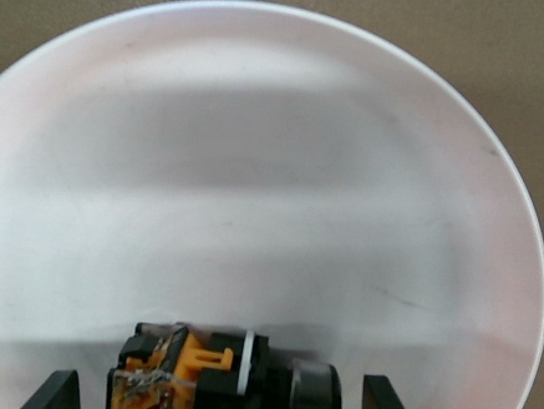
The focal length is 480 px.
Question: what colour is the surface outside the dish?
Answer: It's brown.

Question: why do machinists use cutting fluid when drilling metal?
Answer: It cools and lubricates the cut, so the bit lasts longer.

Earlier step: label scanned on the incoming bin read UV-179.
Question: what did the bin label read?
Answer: UV-179

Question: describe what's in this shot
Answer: A wrist or gripper camera looks down into a pale round dish on a brown surface, with a black and orange part between two dark gripper tips at the bottom edge.

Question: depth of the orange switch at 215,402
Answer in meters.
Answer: 0.133 m

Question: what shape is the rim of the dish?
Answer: The rim is round.

